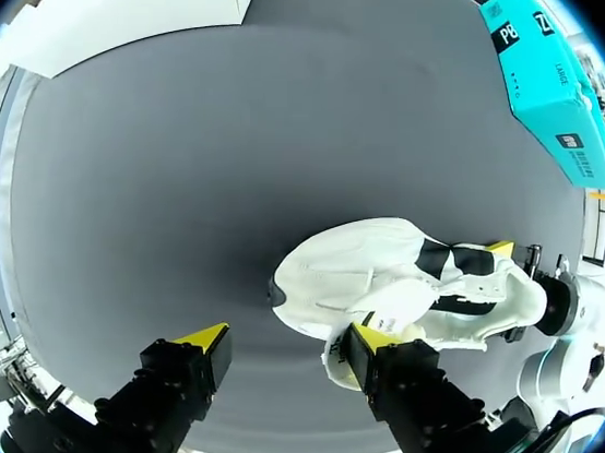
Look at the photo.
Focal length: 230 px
I want the depth gap: how far behind the surface at (117, 141) is the surface at (248, 408)? Answer in a sentence. Along the optical axis, the surface at (248, 408) lies beyond the surface at (117, 141) by 5 cm.
I want the depth gap: how far behind the surface at (467, 283) is the surface at (132, 369)? Answer in a sentence. Along the optical axis, the surface at (132, 369) lies beyond the surface at (467, 283) by 7 cm.
The surface at (357, 103) is how far from the shoe @ (370, 272)? Answer in a sentence. distance from the shoe @ (370, 272) to the surface at (357, 103) is roughly 16 cm
how far the surface at (117, 141) from the surface at (132, 369)
Answer in a sentence. The distance of the surface at (117, 141) from the surface at (132, 369) is about 30 cm.
I'm wondering how far the surface at (159, 81) is from the surface at (248, 408). Answer in a sentence. The distance separating the surface at (248, 408) and the surface at (159, 81) is roughly 42 cm.
